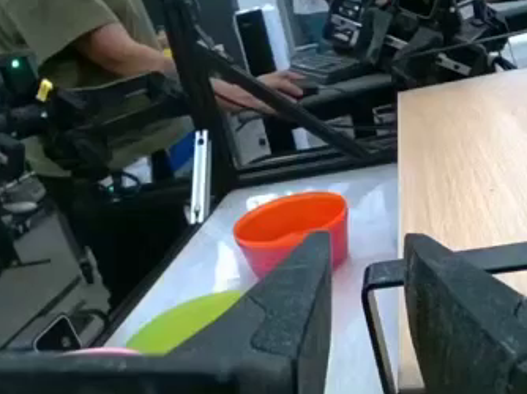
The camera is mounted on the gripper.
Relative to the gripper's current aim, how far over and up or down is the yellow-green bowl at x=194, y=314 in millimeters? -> Shift 117 mm left and 204 mm down.
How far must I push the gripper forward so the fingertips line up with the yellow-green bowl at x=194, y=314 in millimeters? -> About 246 mm, forward only.
